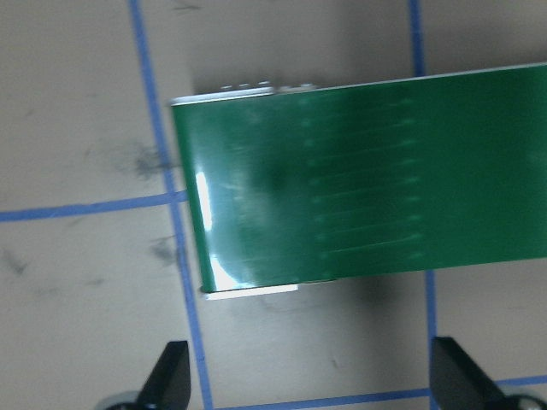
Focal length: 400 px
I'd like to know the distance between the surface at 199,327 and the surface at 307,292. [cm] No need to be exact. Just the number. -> 12
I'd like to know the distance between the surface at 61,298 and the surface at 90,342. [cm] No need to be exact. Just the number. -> 5
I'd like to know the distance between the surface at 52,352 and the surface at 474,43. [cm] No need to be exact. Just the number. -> 51
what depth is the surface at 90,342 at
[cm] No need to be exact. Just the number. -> 41
